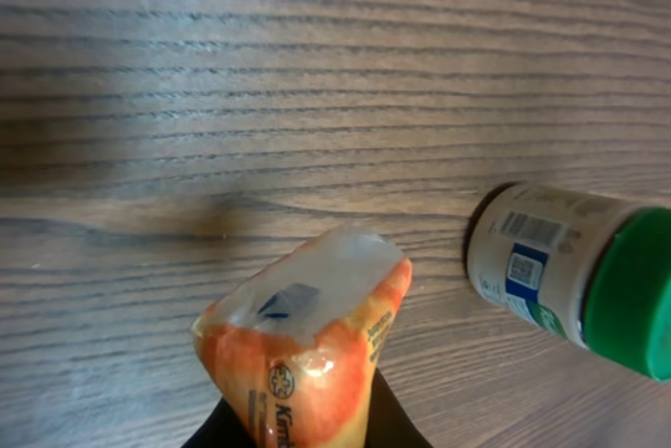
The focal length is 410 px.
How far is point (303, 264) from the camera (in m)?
0.084
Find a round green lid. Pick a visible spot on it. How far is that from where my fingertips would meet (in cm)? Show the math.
Where the fingertips would meet: at (305, 367), depth ≈ 9.5 cm
Round green lid: at (646, 296), depth ≈ 14.2 cm
Ahead = object depth − fingertip depth = 14.2 − 9.5 = 4.7 cm
Right of the fingertips ≈ 12.1 cm
Down from the fingertips ≈ -0.8 cm
Distance = √(ahead² + right² + down²) = √(4.7² + 12.1² + (-0.8)²) = 13.0 cm
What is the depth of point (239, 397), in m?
0.061
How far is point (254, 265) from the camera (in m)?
0.155
